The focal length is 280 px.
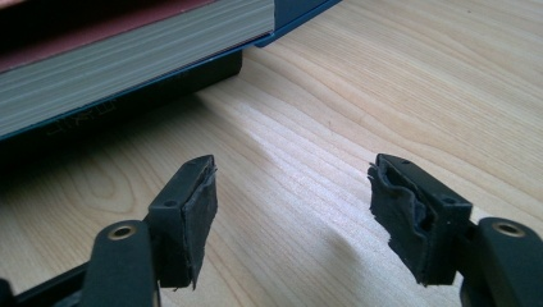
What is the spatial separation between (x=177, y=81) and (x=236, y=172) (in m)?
0.062

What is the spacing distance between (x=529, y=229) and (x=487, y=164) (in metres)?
0.099

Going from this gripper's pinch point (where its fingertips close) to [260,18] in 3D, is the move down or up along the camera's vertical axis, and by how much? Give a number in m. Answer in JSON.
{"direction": "up", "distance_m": 0.060}

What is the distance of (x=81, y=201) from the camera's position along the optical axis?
0.420 feet

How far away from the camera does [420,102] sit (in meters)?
0.167

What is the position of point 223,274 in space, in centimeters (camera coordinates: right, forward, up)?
(-1.9, 11.1, -4.9)

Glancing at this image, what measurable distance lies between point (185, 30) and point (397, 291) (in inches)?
4.97

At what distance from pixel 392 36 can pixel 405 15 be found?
0.112 ft

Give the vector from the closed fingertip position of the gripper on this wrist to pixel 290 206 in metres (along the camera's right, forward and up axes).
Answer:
(0.000, 0.016, -0.018)

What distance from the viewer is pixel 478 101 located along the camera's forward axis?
169mm

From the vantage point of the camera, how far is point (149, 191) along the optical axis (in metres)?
0.131

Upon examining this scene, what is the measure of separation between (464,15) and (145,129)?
256mm

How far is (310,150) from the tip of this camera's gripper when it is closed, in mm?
37

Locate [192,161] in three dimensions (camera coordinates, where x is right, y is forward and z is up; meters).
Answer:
(-0.025, 0.090, -0.003)

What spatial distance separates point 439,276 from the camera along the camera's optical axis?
70 millimetres

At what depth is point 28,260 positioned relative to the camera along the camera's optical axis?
0.113m

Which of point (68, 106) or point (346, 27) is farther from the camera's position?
point (346, 27)

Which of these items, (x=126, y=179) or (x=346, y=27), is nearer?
(x=126, y=179)

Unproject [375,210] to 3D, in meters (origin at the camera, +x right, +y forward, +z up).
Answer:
(0.035, 0.092, -0.019)

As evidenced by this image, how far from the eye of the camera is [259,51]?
19.3 centimetres

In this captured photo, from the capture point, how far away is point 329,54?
19.2 cm

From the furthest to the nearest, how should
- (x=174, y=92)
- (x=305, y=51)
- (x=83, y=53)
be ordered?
1. (x=305, y=51)
2. (x=174, y=92)
3. (x=83, y=53)

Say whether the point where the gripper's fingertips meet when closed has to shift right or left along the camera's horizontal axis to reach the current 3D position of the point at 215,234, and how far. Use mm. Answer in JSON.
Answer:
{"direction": "left", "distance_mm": 33}

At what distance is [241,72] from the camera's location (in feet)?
0.593

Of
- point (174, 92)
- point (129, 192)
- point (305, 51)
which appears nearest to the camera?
point (129, 192)
